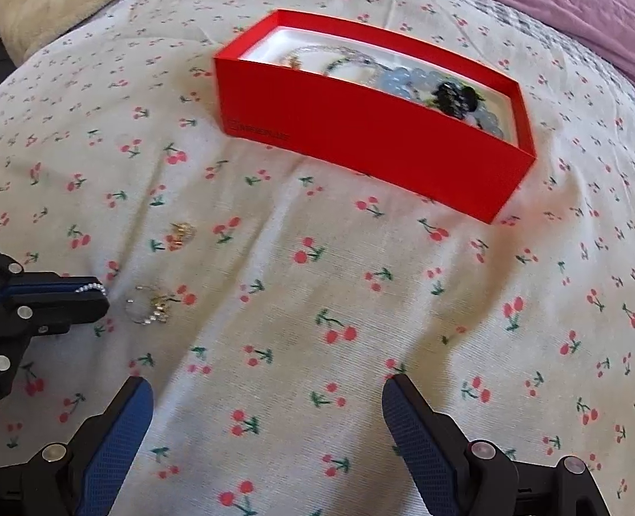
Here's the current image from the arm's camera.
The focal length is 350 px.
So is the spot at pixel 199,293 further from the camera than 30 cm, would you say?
No.
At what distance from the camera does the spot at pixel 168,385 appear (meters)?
0.127 m.
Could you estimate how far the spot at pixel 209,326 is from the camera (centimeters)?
14.4 cm.
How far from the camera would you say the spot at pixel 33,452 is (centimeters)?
9.9 cm.
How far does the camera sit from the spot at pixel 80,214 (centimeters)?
16.6 cm.
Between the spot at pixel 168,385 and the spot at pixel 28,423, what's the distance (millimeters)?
76 mm.
